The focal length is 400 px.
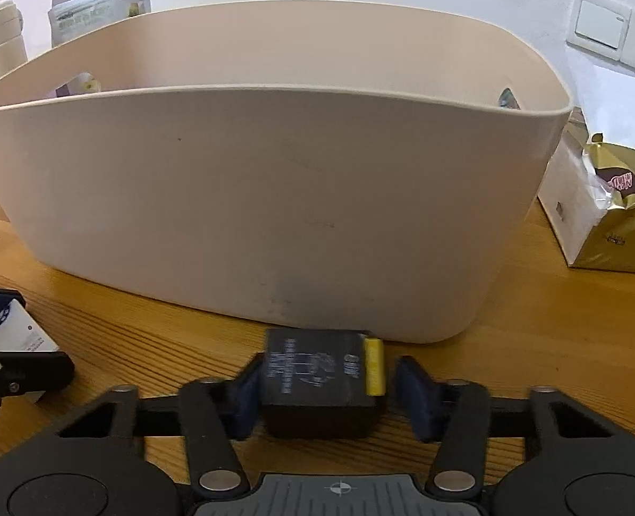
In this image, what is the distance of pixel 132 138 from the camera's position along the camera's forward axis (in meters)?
0.108

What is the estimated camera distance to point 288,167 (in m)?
0.107

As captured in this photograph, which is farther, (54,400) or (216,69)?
(216,69)

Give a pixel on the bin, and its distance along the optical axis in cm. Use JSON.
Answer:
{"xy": [264, 197], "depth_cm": 11.7}

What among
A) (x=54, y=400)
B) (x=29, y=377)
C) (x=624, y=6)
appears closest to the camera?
(x=29, y=377)

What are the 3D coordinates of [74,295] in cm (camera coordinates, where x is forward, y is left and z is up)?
(19.9, 14.2, -2.0)

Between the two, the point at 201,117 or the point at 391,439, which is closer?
the point at 201,117

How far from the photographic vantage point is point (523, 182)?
0.102 meters

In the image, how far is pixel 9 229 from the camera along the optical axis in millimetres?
250

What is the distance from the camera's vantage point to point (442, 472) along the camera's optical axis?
5.8 cm

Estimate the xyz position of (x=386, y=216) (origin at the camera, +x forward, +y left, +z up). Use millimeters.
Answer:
(113, -20, 12)

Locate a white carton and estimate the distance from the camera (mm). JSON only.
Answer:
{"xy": [609, 128], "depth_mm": 202}

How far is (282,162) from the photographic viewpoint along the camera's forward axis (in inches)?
4.15

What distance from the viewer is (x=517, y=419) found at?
0.267 ft

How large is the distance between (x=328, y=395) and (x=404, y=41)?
0.239 metres

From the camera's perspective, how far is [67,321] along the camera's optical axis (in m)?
0.186

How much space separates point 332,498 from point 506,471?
0.114 meters

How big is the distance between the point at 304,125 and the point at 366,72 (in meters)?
0.201

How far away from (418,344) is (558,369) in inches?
2.86
